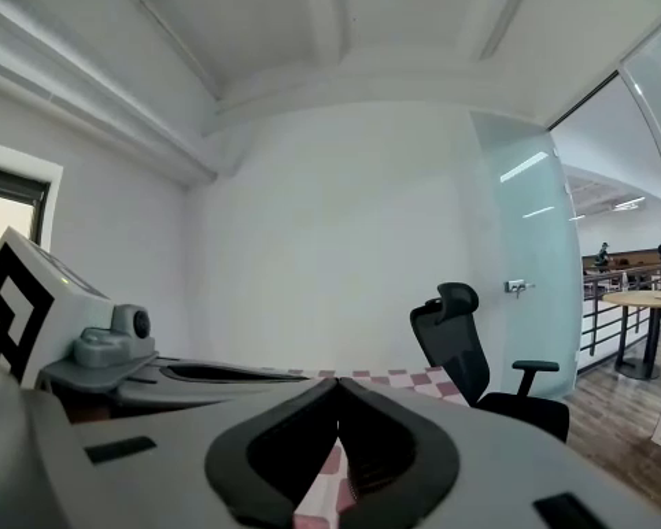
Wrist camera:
Tell me the distance between the black office chair at [468, 341] and point [388, 243]. Report lengths in m. -> 0.75
I need to know which of the black office chair at [468, 341] and point [274, 165] is farther from the camera. -> point [274, 165]
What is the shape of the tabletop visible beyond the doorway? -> It is round.
Roughly how far is point [242, 318] from point [284, 181] in the actual scene (m)? -> 1.03
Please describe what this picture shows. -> The picture shows a white-walled room viewed from a gripper-mounted camera, with grey equipment in the foreground, a black office chair, and an open frosted glass door leading to an area with a railing and a table.
Please tell me the depth of point [388, 243] as seen from the camera. Report lengths in m. -> 1.30
